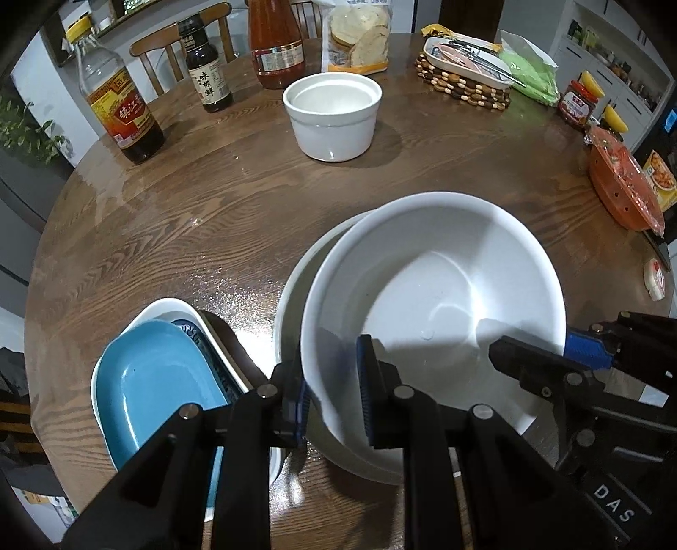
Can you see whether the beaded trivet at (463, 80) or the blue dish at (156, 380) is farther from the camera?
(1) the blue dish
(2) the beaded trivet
(2)

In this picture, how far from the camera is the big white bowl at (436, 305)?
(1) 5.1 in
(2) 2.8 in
(1)

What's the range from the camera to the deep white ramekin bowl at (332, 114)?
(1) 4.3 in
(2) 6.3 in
(2)

